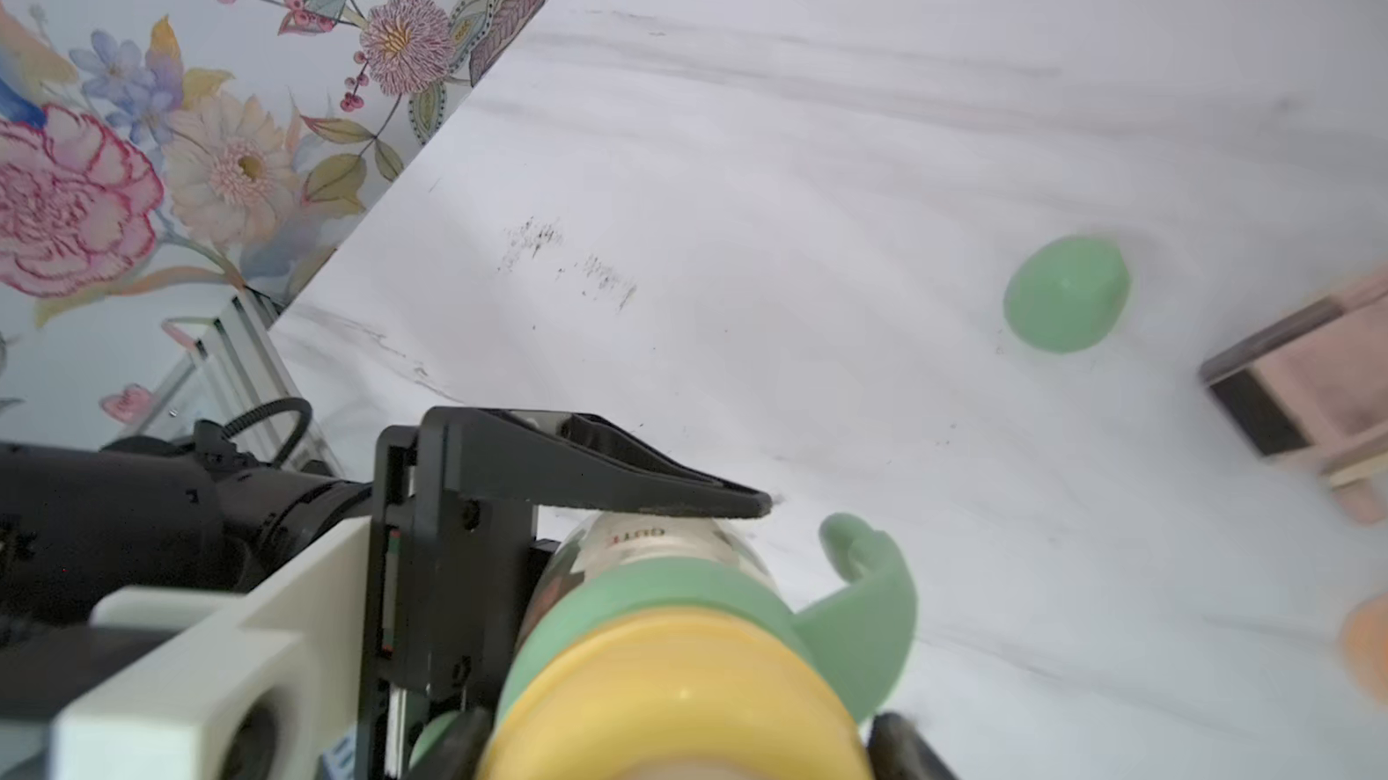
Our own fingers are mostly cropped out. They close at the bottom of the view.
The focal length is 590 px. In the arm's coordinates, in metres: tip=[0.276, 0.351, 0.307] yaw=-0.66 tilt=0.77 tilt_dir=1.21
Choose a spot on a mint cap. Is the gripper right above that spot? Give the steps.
Mint cap: pixel (1065, 293)
Spot straight below the gripper: (680, 753)
Error right in the image: about 0.147 m
Error up in the image: about 0.167 m
Image right, in the arm's axes = (cos(yaw), sin(yaw)) = (cos(-0.66), sin(-0.66)) = (0.790, -0.613)
Image up, in the arm's axes = (-sin(yaw), cos(yaw)) = (0.613, 0.790)
Move = error right * image right + error up * image up = 0.147 * (0.790, -0.613) + 0.167 * (0.613, 0.790) = (0.219, 0.042) m
Target = tip + move = (0.276, 0.351) + (0.219, 0.042) = (0.495, 0.393) m
Length of the move = sqrt(0.219^2 + 0.042^2) = 0.223 m
Lined up (within 0.02 m)? 0.223 >= 0.02, so no
